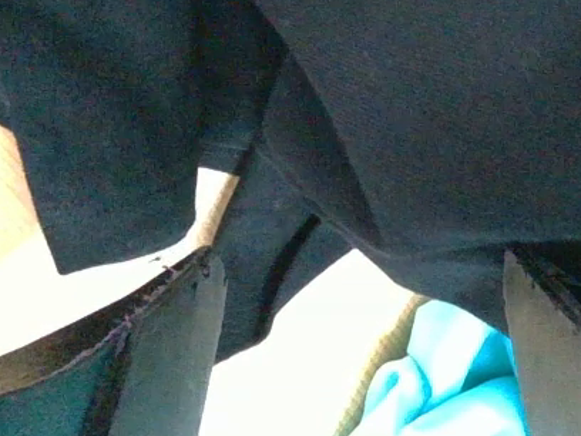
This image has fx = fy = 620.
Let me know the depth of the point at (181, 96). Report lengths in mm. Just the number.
171
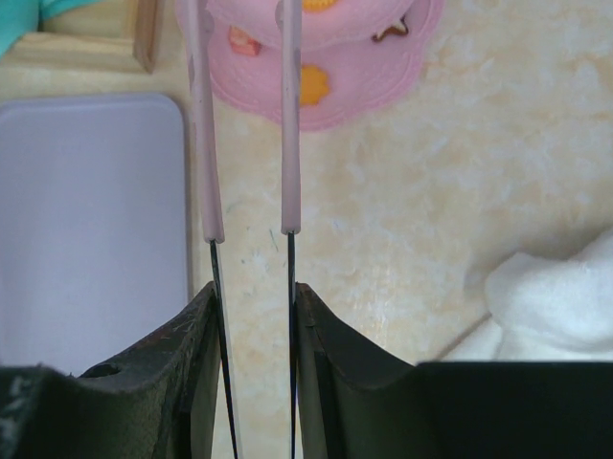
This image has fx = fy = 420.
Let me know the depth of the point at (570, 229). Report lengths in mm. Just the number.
439
